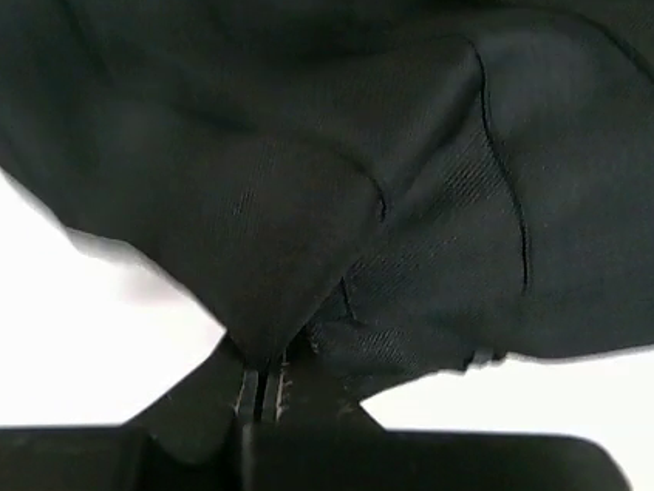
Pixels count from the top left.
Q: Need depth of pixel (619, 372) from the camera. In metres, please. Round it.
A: 0.41 metres
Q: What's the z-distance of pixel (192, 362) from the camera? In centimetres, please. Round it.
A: 31 centimetres
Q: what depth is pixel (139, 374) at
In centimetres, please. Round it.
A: 30 centimetres
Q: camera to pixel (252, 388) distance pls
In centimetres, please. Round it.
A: 9 centimetres
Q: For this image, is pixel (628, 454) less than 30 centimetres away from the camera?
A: no
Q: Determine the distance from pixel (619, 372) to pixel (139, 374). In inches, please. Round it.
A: 12 inches
